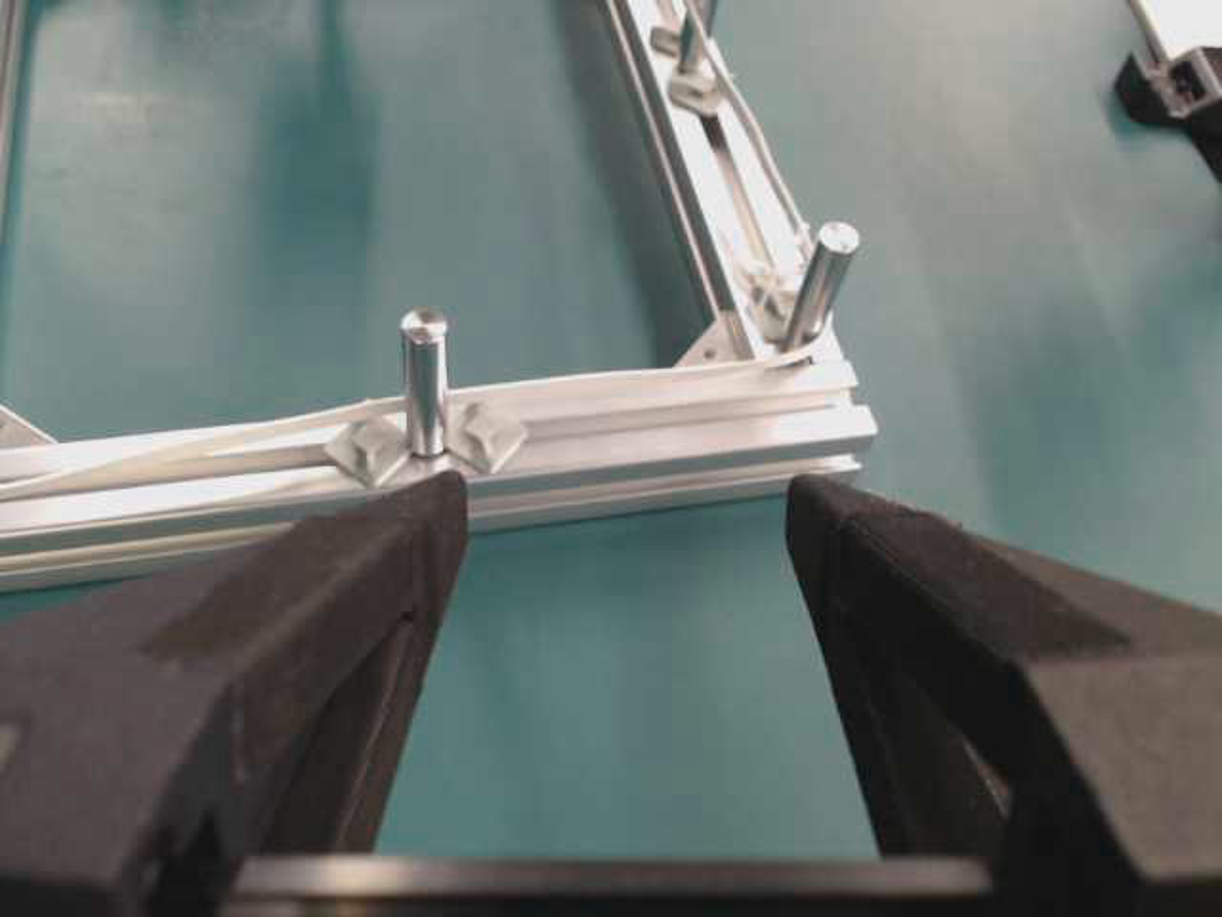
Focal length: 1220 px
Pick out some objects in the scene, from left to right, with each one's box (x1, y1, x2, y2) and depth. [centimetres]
1. silver aluminum frame: [0, 0, 876, 590]; 38.1 cm
2. metal cylindrical peg: [401, 309, 449, 457]; 31.7 cm
3. metal cylindrical peg: [678, 0, 718, 75]; 46.3 cm
4. metal cylindrical peg: [783, 222, 859, 352]; 35.2 cm

